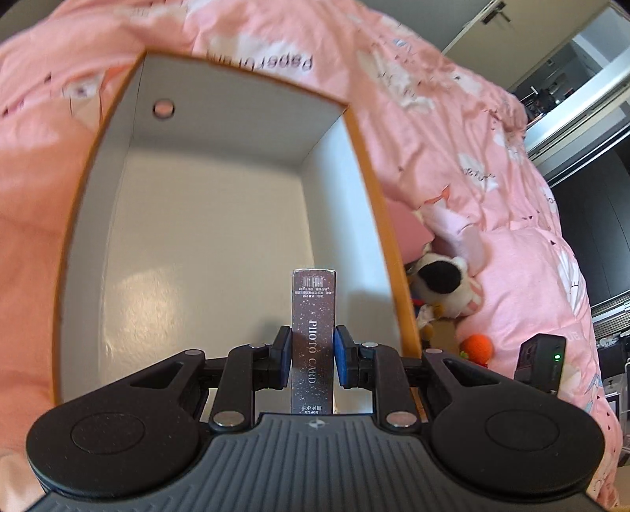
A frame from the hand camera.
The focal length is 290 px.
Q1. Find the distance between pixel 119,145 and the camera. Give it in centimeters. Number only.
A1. 19.6

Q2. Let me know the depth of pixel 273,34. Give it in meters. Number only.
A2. 0.357

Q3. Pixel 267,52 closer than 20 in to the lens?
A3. Yes.

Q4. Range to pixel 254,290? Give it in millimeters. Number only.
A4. 273

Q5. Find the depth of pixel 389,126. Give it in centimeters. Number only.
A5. 46.0

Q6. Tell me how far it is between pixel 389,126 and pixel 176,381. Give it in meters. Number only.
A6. 0.502

